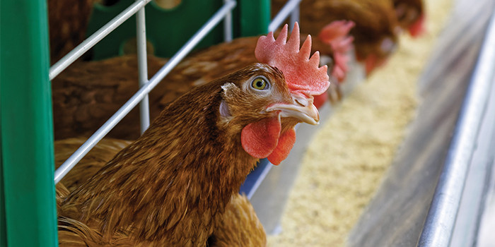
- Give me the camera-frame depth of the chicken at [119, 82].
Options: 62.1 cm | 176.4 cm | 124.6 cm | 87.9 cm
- 87.9 cm
